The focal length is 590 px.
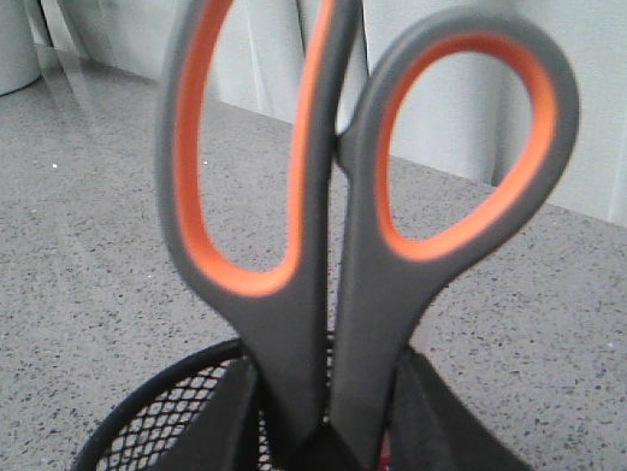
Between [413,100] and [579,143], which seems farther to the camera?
[413,100]

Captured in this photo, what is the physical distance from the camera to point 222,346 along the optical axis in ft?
0.510

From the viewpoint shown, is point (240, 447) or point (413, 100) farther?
point (413, 100)

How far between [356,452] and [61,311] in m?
0.272

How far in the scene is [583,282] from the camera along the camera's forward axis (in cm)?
31.3

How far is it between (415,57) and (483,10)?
0.039 feet

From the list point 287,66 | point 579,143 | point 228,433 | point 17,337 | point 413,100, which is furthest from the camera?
point 287,66

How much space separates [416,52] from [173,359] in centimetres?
23.8

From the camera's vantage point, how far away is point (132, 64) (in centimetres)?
73.4

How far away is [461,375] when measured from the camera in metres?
0.265

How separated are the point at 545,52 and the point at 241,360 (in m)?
0.074

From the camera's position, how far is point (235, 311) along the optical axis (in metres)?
0.101

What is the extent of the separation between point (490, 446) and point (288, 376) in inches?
1.45

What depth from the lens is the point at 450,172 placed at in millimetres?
436

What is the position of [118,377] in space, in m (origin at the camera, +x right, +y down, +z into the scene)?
(-0.093, 0.068, 0.287)

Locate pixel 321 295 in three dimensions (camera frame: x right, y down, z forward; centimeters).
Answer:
(0.1, 1.0, 10.0)

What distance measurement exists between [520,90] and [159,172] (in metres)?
0.356

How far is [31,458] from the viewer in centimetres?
25.0

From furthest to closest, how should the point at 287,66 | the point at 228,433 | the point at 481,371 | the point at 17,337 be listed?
the point at 287,66 → the point at 17,337 → the point at 481,371 → the point at 228,433

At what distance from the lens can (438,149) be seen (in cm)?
43.6

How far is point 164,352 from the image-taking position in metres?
0.299

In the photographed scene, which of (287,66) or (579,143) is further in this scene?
(287,66)

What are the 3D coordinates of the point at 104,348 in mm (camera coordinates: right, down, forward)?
(-107, 58, 305)
